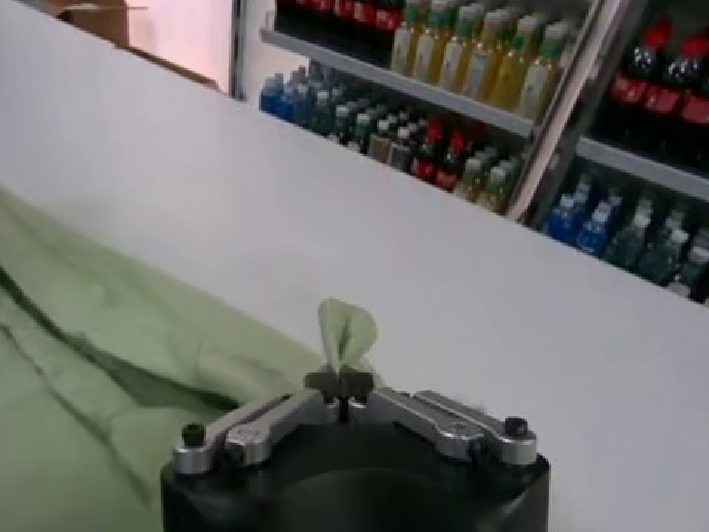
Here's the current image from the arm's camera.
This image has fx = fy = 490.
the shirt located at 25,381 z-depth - 306 millimetres
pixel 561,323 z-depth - 450 millimetres
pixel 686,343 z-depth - 462 millimetres
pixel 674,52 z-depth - 1058 millimetres
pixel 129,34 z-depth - 2720 millimetres
